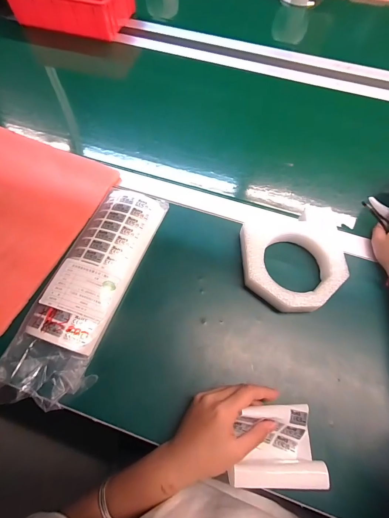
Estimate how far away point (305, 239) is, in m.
0.399
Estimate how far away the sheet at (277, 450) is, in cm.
31.4
